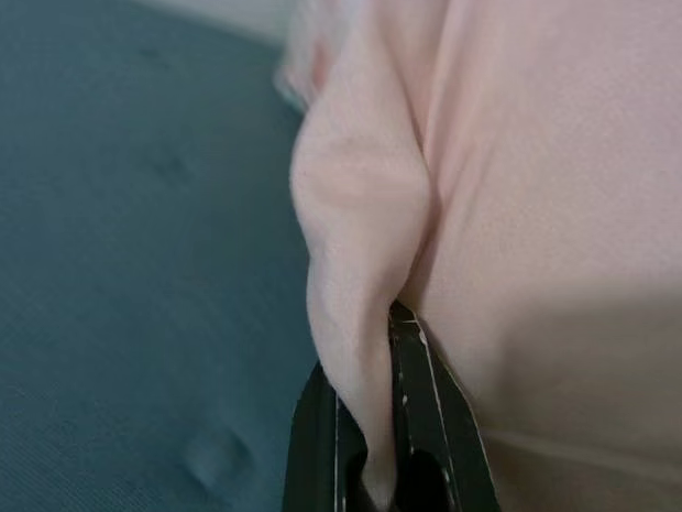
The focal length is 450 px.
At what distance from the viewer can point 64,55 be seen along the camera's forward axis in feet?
1.280

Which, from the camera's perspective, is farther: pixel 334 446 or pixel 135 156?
pixel 135 156

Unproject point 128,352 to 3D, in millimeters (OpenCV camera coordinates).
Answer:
(-94, 43, 195)

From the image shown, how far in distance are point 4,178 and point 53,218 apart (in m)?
0.040

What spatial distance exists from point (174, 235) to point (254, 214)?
64 millimetres

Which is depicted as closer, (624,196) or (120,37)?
(624,196)

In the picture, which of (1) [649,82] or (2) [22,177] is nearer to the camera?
(1) [649,82]

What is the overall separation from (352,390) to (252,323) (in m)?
0.177

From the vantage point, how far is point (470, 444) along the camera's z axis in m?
0.062

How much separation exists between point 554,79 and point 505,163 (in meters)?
0.019

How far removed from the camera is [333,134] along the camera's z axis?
0.096m

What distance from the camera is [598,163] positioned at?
80 millimetres

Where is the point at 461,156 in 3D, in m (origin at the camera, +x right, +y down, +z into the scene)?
(0.025, -0.021, 0.094)

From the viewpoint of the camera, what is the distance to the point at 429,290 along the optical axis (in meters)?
0.089

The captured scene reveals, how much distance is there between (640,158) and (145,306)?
0.209m

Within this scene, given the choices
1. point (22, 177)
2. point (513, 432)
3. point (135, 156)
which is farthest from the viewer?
point (135, 156)

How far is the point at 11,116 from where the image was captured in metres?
0.294

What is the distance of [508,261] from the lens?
0.280 ft

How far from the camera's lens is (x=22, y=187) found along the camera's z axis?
24.7cm

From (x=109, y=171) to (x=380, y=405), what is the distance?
0.282 metres

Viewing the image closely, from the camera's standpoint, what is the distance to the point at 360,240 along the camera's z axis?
8.0cm

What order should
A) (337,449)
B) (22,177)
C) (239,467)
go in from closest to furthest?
(337,449) → (239,467) → (22,177)

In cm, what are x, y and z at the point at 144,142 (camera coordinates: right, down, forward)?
(-14.7, -8.5, 33.2)
